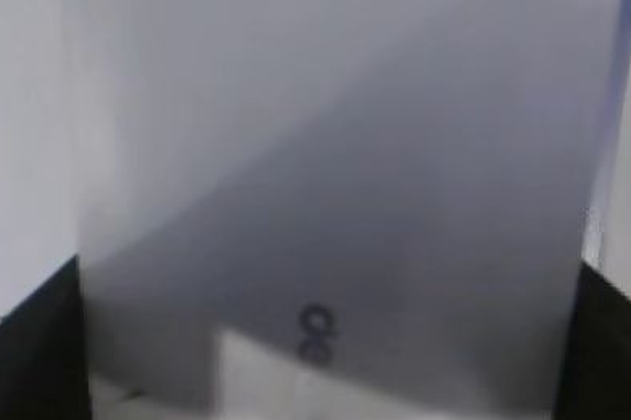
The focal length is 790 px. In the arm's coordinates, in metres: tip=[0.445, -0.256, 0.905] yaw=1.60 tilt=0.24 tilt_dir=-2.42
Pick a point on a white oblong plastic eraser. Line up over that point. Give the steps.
White oblong plastic eraser: pixel (337, 107)
Where the gripper would land: (316, 290)
Offset right in the picture ≈ 0.006 m
Offset up in the picture ≈ 0.035 m
Picture right, in the arm's axes = (cos(yaw), sin(yaw)) = (cos(1.60), sin(1.60)) = (-0.029, 1.000)
Picture up, in the arm's axes = (-sin(yaw), cos(yaw)) = (-1.000, -0.029)
Move = offset right * picture right + offset up * picture up = 0.006 * (-0.029, 1.000) + 0.035 * (-1.000, -0.029) = (-0.035, 0.005) m
Goal = tip + move = (0.445, -0.256) + (-0.035, 0.005) = (0.410, -0.251) m
Length of the move = sqrt((-0.035)^2 + 0.005^2) = 0.035 m
Lined up before moving (within 0.02 m)? 0.035 >= 0.02, so no
